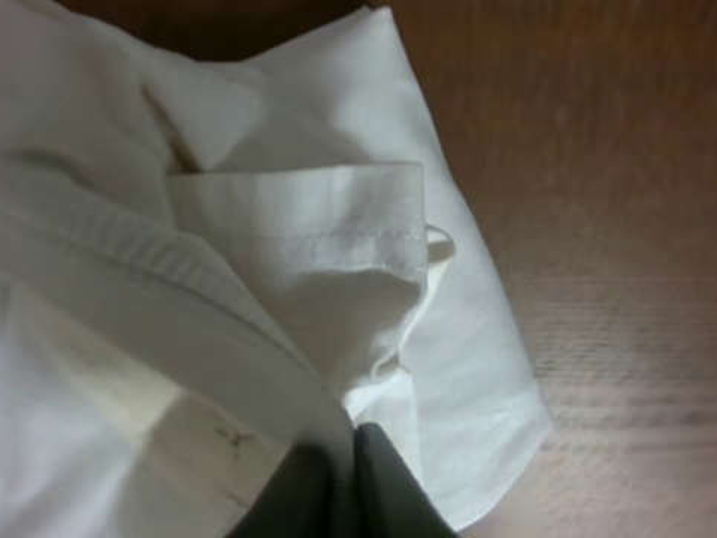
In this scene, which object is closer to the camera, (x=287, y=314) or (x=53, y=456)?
(x=287, y=314)

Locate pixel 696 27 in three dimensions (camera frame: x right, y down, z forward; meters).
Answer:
(0.097, -0.069, 0.141)

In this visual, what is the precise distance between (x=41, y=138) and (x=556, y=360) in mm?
168

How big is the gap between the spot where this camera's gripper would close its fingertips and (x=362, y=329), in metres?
0.044

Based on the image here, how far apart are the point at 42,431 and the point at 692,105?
22.6cm

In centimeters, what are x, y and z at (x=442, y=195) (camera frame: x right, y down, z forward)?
(2.5, -2.2, 14.7)

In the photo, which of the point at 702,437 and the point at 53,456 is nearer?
the point at 53,456

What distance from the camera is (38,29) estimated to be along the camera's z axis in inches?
4.43

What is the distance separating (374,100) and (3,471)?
0.168 meters

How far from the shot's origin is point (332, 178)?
0.424 feet

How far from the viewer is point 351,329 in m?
0.135

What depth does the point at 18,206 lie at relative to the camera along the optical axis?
0.360ft

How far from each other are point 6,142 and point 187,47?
5.3cm

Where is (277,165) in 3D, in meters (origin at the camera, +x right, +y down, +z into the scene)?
(-0.022, -0.028, 0.128)

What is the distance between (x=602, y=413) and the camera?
0.178 m

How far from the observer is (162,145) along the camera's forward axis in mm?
124

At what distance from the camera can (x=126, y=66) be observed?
0.385 feet

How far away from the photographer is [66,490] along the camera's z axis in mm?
159

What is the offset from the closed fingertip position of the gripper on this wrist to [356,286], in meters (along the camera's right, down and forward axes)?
(0.003, -0.030, 0.040)

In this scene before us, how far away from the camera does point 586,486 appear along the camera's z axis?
7.39 inches

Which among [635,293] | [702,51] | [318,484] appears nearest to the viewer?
[318,484]

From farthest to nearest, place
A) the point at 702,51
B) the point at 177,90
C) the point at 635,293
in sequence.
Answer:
the point at 635,293, the point at 702,51, the point at 177,90

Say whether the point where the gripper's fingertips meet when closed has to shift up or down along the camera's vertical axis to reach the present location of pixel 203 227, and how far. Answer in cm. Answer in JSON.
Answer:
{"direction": "up", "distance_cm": 4.5}

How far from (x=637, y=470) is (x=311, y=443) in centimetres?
16.2

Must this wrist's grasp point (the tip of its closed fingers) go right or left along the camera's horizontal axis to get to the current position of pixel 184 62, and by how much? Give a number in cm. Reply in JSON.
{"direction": "left", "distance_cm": 4.1}

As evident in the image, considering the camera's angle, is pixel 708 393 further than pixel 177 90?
Yes

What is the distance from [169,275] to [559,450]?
0.500ft
